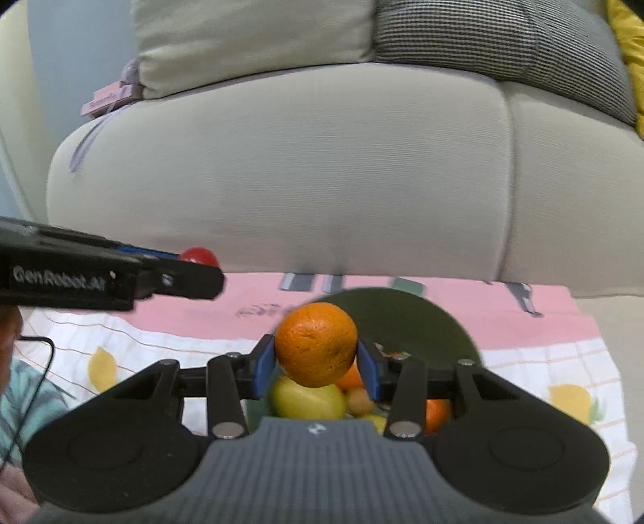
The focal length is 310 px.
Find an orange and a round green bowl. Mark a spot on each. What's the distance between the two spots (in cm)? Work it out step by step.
Orange: at (316, 339), depth: about 12.5 cm
Round green bowl: at (401, 321), depth: about 28.2 cm
Offset across the image: about 8.5 cm
Depth offset = 28.2 - 12.5 = 15.7 cm
Total distance = sqrt(offset across the image^2 + depth offset^2) = sqrt(8.5^2 + 15.7^2) = 17.9 cm
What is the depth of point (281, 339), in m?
0.131
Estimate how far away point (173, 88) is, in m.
0.395
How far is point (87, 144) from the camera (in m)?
0.437
